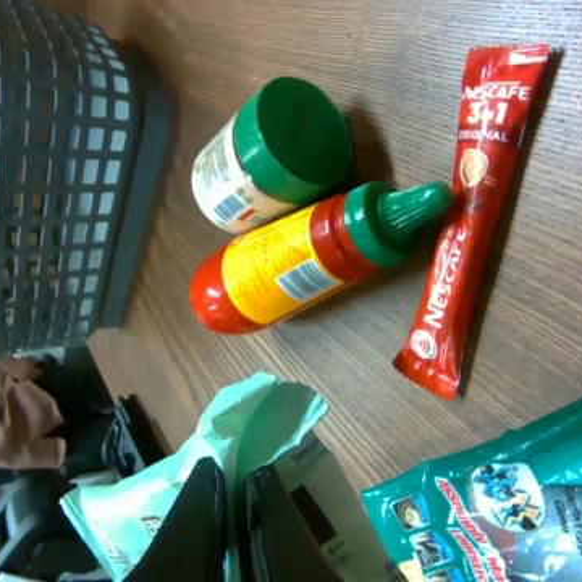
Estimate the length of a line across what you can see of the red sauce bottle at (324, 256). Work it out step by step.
Physical size: about 4.6 cm
Endpoints: (302, 209), (339, 288)
Size in the image = sqrt((339 - 302)^2 + (288 - 209)^2) = 87 px
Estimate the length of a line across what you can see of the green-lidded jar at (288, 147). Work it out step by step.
Physical size: about 9.8 cm
Endpoints: (213, 223), (333, 103)
Size in the image = sqrt((333 - 213)^2 + (223 - 103)^2) = 170 px
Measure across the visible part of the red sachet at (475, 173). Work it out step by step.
Physical size: about 15.2 cm
Endpoints: (419, 384), (510, 47)
Size in the image = sqrt((510 - 419)^2 + (384 - 47)^2) = 349 px
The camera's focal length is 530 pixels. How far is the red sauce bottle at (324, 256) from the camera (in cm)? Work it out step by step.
Distance from the camera = focal length * physical size / size in the image = 530 * 4.6 / 87 = 28.0 cm
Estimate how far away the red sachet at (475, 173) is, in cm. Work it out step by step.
Distance from the camera = focal length * physical size / size in the image = 530 * 15.2 / 349 = 23.1 cm
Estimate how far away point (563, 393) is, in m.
0.204
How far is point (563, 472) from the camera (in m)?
0.192
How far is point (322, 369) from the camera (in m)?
0.330
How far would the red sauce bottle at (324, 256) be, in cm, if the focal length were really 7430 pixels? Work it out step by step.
Distance from the camera = focal length * physical size / size in the image = 7430 * 4.6 / 87 = 392.9 cm
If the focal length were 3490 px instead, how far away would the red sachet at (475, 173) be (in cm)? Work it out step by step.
Distance from the camera = focal length * physical size / size in the image = 3490 * 15.2 / 349 = 152.0 cm
